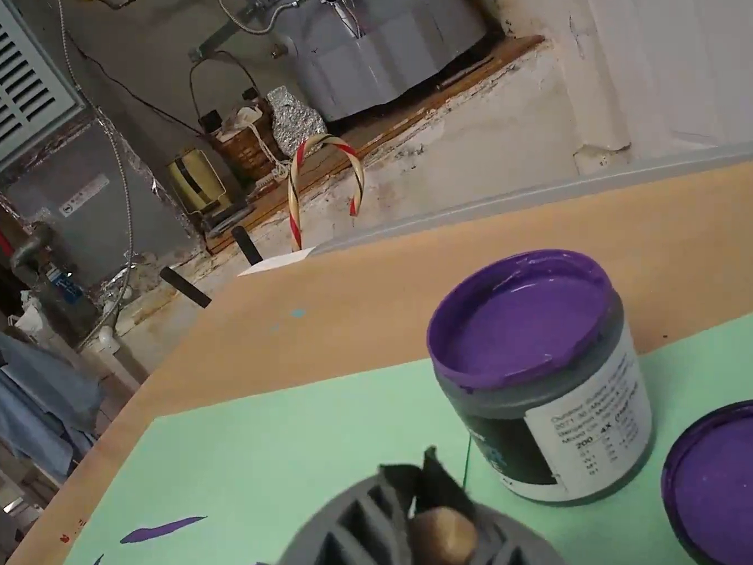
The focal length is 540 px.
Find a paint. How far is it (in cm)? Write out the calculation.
Position in the image: (531, 336)
Endpoints: (505, 258), (576, 501)
Span in the image = √((576 - 505)² + (501 - 258)²) = 253 px
Actual span ≈ 10.0 cm
Depth = focal length × actual span / span in the image = 540 × 10.0 / 253 = 21.3 cm
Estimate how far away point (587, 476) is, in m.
0.19
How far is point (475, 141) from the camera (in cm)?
154.0
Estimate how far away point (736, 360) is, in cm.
22.3
